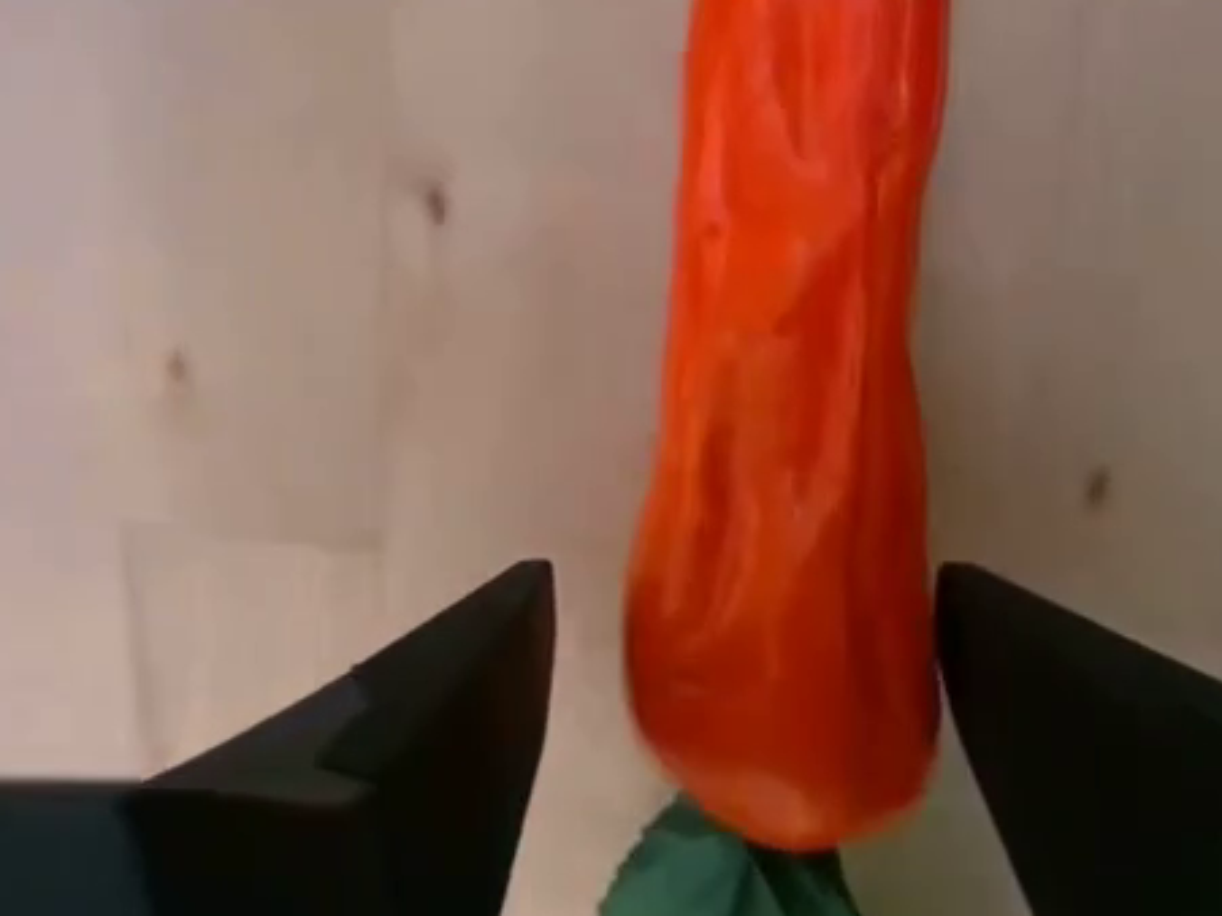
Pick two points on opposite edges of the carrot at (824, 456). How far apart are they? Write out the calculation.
Actual span ≈ 2.8 cm
Endpoints: (658, 442), (922, 465)
Span in the image = √((922 - 658)² + (465 - 442)²) = 265 px
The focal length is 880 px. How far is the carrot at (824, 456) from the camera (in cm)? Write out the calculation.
Distance from the camera = focal length × actual span / span in the image = 880 × 2.8 / 265 = 9.3 cm
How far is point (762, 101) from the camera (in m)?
0.089
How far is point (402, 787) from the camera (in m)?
0.061
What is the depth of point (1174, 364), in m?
0.110
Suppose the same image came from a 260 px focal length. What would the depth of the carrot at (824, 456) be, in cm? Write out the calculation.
Distance from the camera = focal length × actual span / span in the image = 260 × 2.8 / 265 = 2.7 cm
